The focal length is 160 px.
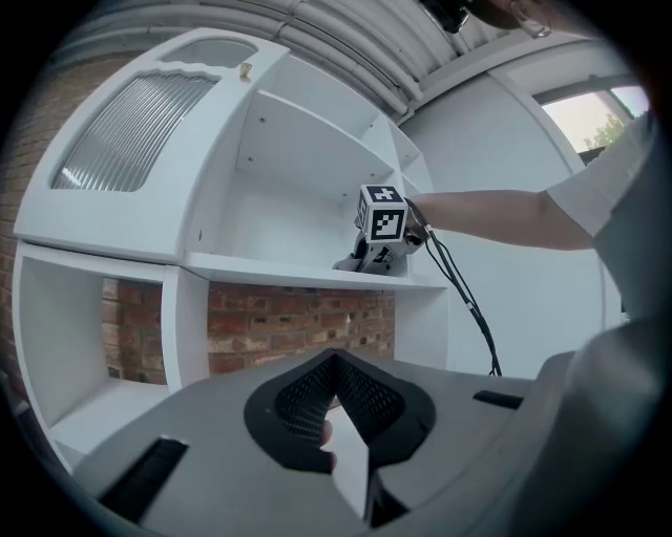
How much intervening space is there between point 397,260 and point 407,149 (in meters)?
0.609

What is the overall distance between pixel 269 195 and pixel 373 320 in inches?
26.03

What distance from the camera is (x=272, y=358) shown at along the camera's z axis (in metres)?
0.433

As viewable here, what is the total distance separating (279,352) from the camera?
0.449m

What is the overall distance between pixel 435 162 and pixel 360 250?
1.045 m

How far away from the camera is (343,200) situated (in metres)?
0.553

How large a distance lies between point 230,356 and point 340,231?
1.734 feet

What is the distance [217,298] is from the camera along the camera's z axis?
368 millimetres

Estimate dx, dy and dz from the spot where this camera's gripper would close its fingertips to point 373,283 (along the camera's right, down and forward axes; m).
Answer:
(0.059, -0.025, 0.174)

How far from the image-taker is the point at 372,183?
1.483 feet

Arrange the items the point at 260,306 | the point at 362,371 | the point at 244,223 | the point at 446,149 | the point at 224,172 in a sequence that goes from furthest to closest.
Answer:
the point at 446,149
the point at 260,306
the point at 244,223
the point at 224,172
the point at 362,371

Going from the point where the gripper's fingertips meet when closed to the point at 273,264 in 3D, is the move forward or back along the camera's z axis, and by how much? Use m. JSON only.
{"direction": "forward", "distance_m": 0.066}

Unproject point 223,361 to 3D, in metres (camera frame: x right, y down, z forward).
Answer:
(-0.313, 0.258, 0.346)

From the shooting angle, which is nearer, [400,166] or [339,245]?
[339,245]

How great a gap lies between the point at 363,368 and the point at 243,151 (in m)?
0.488

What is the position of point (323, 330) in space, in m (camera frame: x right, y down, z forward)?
(-0.046, 0.229, 0.555)

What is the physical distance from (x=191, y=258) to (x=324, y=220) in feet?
1.444

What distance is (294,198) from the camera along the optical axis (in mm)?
467

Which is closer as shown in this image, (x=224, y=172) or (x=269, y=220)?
(x=224, y=172)

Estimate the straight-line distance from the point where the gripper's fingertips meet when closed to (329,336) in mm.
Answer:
499

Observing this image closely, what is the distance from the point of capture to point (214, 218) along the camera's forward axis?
0.251 metres

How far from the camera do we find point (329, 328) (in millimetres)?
569

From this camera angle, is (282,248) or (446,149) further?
(446,149)

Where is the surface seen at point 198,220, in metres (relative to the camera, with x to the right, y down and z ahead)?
(-0.167, -0.058, 0.154)

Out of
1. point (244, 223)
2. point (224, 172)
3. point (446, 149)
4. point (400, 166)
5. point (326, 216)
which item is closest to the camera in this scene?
point (224, 172)

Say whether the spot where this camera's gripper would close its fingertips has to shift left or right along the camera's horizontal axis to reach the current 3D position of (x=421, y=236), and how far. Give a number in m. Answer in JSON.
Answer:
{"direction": "right", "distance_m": 0.163}

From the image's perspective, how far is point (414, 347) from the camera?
1.934 feet
